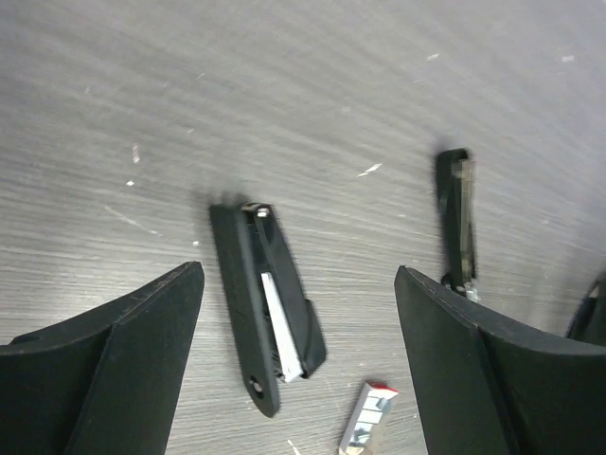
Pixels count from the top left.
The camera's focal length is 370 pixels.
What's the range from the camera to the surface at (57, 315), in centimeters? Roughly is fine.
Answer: 21 centimeters
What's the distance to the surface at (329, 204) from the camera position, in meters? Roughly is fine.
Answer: 0.30 meters
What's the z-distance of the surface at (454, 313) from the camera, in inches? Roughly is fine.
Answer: 4 inches
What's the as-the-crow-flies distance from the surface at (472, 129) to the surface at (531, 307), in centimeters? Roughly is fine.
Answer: 31 centimeters
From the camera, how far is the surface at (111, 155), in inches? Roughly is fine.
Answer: 8 inches
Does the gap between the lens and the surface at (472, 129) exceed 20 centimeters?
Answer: Yes
